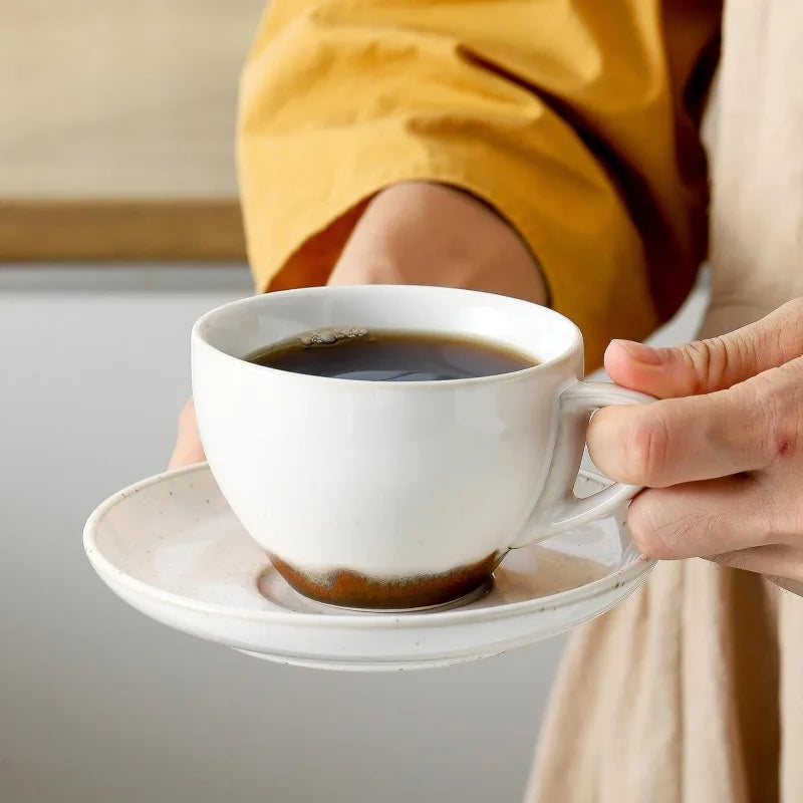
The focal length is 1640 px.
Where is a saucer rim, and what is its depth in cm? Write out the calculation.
Pixel: (332, 617)
Opposite edges: (87, 557), (649, 569)
Apparent span = √((649 - 87)² + (569 - 557)²) = 562 px
Real span ≈ 13.6 cm
Depth = focal length · real span / apparent span = 1640 · 13.6 / 562 = 39.7 cm
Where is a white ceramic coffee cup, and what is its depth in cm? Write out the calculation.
Pixel: (396, 442)
Opposite edges: (200, 430), (637, 490)
Apparent span = √((637 - 200)² + (490 - 430)²) = 441 px
Real span ≈ 11.1 cm
Depth = focal length · real span / apparent span = 1640 · 11.1 / 441 = 41.3 cm
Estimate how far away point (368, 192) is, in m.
0.59
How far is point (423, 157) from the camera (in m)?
0.58
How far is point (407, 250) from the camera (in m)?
0.55
